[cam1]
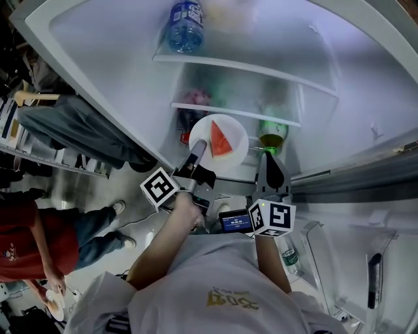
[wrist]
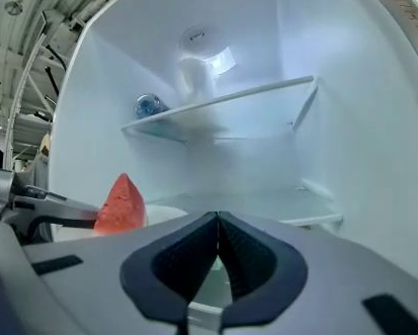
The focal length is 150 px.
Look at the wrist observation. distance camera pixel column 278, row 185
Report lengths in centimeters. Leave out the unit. 46.0
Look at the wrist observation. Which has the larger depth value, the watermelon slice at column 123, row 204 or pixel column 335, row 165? pixel column 335, row 165
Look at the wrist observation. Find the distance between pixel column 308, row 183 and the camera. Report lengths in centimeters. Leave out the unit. 35.2
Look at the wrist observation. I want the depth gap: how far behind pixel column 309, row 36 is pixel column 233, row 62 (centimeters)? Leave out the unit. 24.7
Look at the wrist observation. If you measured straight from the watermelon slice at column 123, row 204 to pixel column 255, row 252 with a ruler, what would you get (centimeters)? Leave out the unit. 12.8
